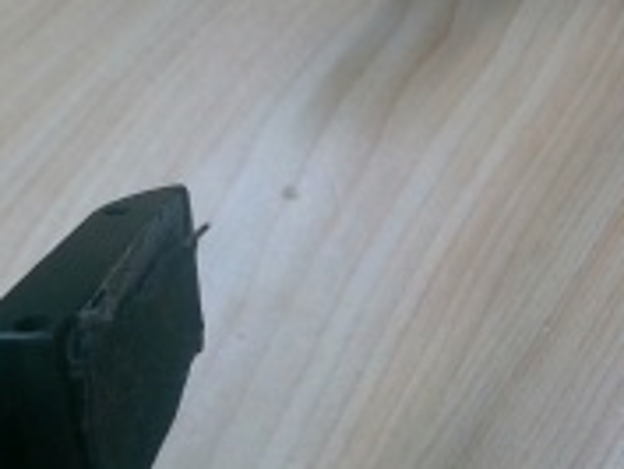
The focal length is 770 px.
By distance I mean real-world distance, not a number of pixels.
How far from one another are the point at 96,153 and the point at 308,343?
0.265 feet

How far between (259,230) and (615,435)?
10.0 centimetres

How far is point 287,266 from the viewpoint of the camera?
0.636 ft

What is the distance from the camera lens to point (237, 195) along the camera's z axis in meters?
0.205

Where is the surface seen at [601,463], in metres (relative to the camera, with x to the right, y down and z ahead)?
(0.065, 0.051, 0.164)

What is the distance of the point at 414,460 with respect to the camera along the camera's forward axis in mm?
168

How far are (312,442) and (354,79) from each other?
10.5 centimetres

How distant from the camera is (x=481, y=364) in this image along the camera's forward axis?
177 millimetres

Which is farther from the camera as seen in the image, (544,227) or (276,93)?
(276,93)

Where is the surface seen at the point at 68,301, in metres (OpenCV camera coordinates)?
(-0.023, 0.006, 0.077)

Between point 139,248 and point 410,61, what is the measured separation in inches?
6.03

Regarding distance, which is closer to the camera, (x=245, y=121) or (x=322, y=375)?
(x=322, y=375)

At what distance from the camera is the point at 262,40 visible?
0.760ft

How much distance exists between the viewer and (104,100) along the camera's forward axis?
0.224 metres

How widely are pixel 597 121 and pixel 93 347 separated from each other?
0.568 feet

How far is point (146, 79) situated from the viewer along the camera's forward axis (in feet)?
0.745

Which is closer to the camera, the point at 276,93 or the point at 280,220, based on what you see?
the point at 280,220

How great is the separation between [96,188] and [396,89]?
8.6 centimetres

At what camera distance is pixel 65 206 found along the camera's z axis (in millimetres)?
208

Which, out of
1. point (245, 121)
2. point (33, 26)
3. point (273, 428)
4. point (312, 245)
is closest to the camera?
point (273, 428)

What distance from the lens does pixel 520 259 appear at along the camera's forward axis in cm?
19.0

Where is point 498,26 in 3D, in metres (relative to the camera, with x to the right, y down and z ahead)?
(0.057, -0.063, 0.228)

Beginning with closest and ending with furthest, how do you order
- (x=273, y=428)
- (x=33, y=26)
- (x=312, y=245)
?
(x=273, y=428)
(x=312, y=245)
(x=33, y=26)
